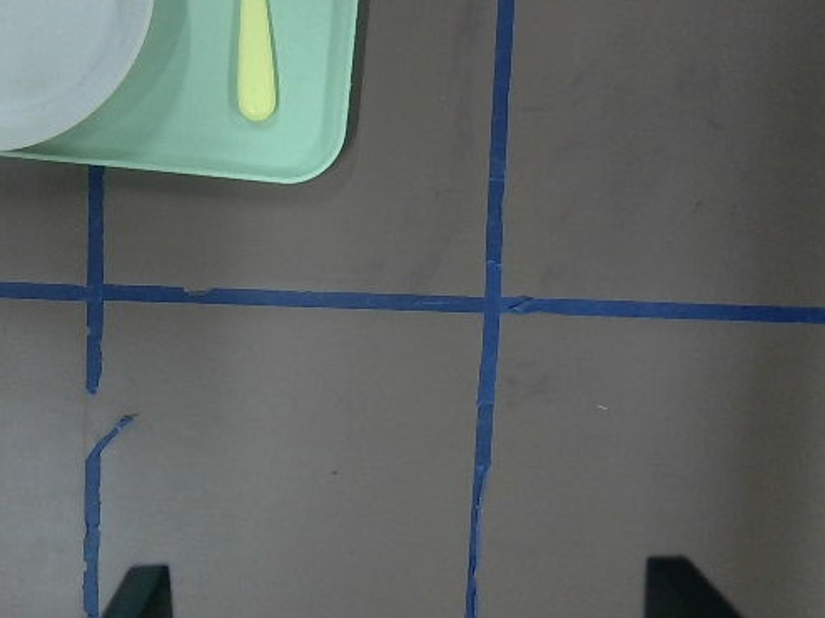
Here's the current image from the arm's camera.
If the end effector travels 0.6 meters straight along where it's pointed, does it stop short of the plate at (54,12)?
No
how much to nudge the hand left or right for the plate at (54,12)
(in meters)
Laterally, the plate at (54,12) lies away from the gripper tips by 0.19 meters to the left.
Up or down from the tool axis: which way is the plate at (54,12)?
To aim directly at the plate at (54,12), the end effector must shift, in its own frame, up.
